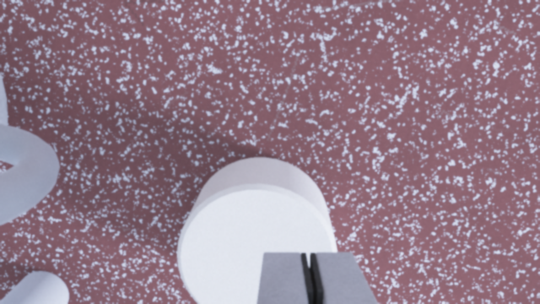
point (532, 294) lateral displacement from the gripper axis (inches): right by 3
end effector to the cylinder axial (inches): 1
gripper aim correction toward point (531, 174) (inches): right by 3 and up by 0
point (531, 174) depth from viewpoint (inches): 6
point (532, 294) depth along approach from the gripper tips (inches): 2
